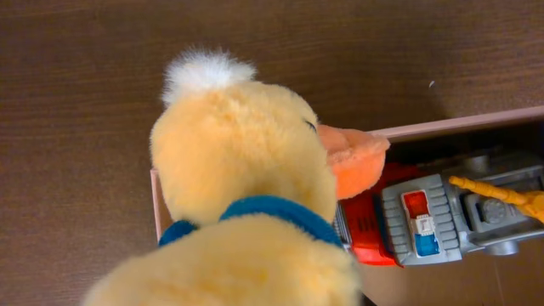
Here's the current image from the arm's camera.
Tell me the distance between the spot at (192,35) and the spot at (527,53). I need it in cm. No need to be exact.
Around 25 cm.
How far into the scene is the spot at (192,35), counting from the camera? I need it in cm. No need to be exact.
Around 22 cm.
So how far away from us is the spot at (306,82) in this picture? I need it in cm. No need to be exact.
Around 21 cm.
